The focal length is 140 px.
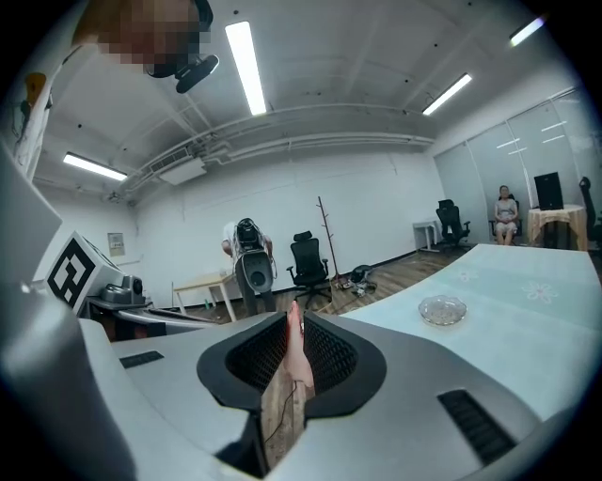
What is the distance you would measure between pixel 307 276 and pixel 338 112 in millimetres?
3019

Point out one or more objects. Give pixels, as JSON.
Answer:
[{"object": "shrimp", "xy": [295, 362]}]

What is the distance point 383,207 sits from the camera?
267.6 centimetres

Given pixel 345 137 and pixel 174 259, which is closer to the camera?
pixel 345 137

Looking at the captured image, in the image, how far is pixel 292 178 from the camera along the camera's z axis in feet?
8.510

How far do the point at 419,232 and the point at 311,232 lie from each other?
8.378 feet

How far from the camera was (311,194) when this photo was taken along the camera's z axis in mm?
2615

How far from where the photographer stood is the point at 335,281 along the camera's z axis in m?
2.574

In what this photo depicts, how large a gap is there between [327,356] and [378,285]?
2.378 m

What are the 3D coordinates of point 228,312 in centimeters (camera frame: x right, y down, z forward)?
(-129.0, 131.1, 223.7)

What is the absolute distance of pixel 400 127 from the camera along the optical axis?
8.028 ft

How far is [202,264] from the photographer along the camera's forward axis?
255.1 cm

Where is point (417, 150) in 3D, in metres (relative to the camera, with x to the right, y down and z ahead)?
(3.053, -2.322, 2.679)

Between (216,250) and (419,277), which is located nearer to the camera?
(419,277)

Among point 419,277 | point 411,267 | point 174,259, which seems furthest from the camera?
point 174,259

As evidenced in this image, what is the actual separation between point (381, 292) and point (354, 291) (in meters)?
0.398

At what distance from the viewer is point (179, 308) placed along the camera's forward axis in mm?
2501

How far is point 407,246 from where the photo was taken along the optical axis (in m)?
2.726
